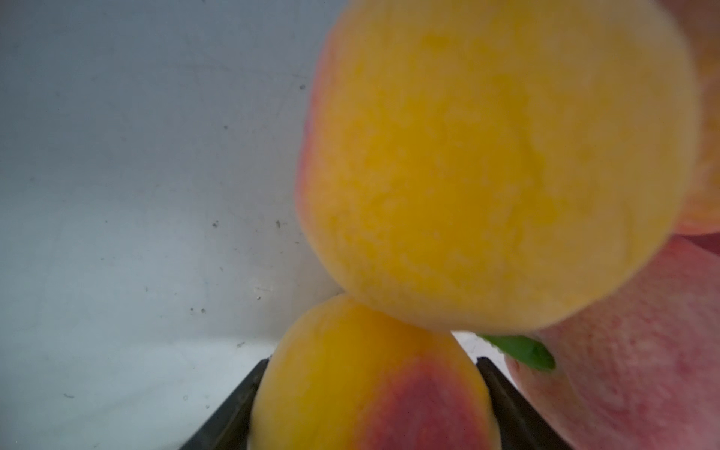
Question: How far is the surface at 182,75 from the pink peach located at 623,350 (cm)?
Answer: About 15 cm

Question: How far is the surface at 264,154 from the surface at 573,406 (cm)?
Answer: About 13 cm

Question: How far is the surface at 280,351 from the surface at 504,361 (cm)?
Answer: About 12 cm

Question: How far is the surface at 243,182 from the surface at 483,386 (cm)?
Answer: About 10 cm

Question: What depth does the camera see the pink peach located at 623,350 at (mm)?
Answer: About 69 mm

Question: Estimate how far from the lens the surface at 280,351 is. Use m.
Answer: About 0.08 m

